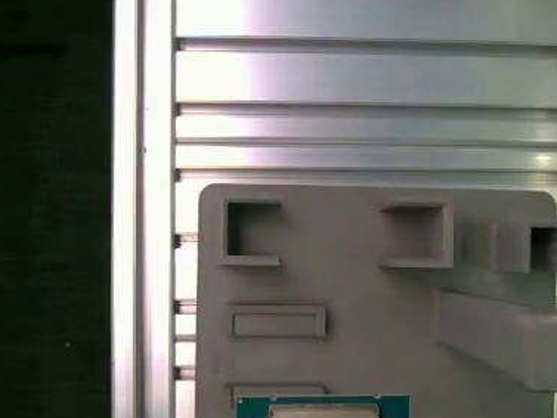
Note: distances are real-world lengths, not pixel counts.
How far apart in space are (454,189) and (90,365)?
3.267 ft

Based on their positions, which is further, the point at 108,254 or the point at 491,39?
the point at 108,254

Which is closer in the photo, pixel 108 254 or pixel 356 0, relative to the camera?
pixel 356 0

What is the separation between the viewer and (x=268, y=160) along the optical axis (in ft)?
1.18

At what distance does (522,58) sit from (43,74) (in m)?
1.06

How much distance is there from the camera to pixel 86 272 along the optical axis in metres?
1.18

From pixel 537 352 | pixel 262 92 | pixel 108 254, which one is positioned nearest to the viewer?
pixel 537 352

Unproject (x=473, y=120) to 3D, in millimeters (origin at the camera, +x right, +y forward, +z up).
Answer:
(121, 366, 55)

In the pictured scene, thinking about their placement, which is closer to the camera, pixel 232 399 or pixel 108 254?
pixel 232 399

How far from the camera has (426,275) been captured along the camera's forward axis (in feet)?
1.15

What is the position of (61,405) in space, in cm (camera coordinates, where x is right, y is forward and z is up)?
(-43.7, 115.6, -39.5)

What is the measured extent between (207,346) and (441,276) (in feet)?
0.48

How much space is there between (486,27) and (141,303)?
274 mm

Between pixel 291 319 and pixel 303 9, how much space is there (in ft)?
0.62

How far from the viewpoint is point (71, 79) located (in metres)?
1.20

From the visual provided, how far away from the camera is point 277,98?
363 millimetres

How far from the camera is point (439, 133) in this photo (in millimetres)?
365

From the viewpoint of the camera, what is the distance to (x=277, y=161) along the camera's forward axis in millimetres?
361

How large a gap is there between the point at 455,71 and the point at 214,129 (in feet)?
0.50

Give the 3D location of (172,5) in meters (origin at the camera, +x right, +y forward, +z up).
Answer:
(-0.065, 0.365, 0.124)

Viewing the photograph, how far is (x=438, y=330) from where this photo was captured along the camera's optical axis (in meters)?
0.34

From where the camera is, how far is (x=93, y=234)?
1182 millimetres

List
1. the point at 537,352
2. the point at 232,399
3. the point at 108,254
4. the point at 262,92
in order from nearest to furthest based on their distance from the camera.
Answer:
the point at 537,352 < the point at 232,399 < the point at 262,92 < the point at 108,254
